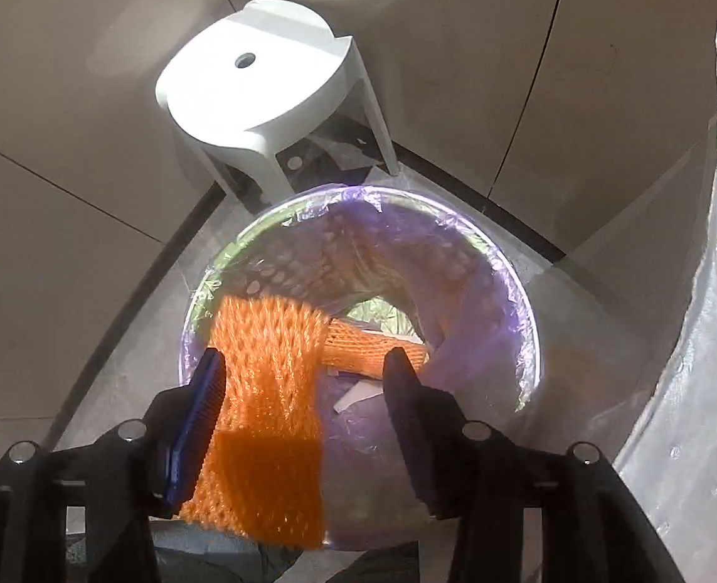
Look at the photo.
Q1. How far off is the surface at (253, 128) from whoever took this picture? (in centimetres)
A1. roughly 45.3 centimetres

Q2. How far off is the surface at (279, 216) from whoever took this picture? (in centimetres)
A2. roughly 28.4 centimetres

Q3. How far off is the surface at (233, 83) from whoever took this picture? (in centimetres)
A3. roughly 47.0 centimetres

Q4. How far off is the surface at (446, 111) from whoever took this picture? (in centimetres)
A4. roughly 57.4 centimetres

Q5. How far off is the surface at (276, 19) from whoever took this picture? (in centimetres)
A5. roughly 48.8 centimetres

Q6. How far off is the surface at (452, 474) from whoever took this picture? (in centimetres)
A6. roughly 7.1 centimetres

